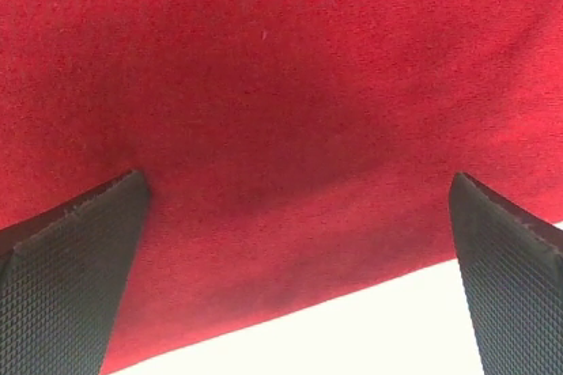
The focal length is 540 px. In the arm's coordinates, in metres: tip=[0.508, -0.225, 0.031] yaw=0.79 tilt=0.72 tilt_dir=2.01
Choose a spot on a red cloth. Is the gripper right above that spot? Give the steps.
Red cloth: pixel (305, 6)
Where the gripper would land: (285, 169)
Gap right in the picture ≈ 0.005 m
Gap up in the picture ≈ 0.047 m
Picture right, in the arm's axes = (cos(yaw), sin(yaw)) = (cos(0.79), sin(0.79)) = (0.704, 0.710)
Picture up, in the arm's axes = (-sin(yaw), cos(yaw)) = (-0.710, 0.704)
Move = gap right * picture right + gap up * picture up = 0.005 * (0.704, 0.710) + 0.047 * (-0.710, 0.704) = (-0.030, 0.037) m
Target = tip + move = (0.508, -0.225) + (-0.030, 0.037) = (0.478, -0.188) m
Distance to move = sqrt((-0.030)^2 + 0.037^2) = 0.048 m
Lined up (within 0.02 m)? 0.048 >= 0.02, so no
